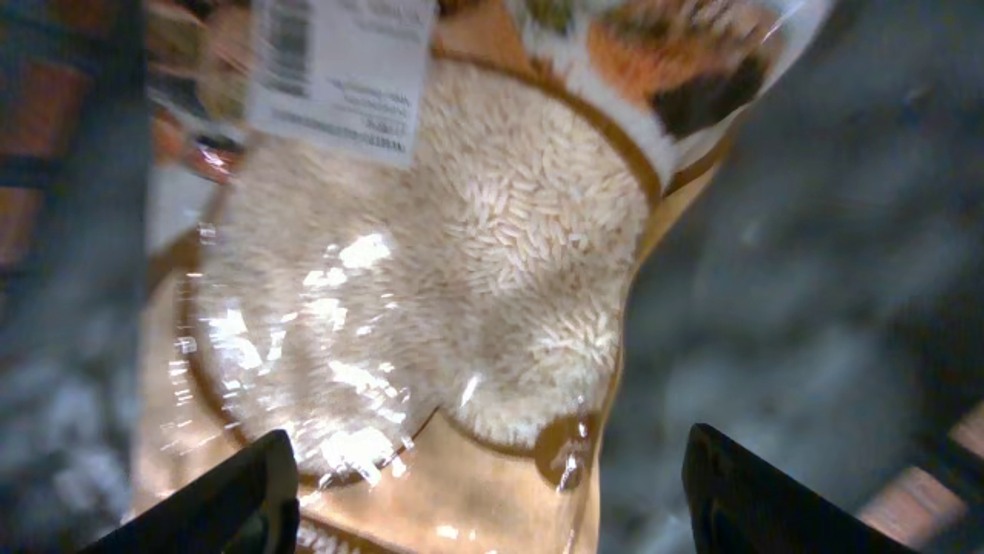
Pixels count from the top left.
**For the gripper to distance itself from the printed white label, does it need to move left or right?**
right

**Is the gap between the gripper fingertips and the barcode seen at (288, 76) at most 200 millimeters, measured in a straight line? Return a boolean.**
true

**gripper needs to back off from the printed white label — up or down in the frame?**
down

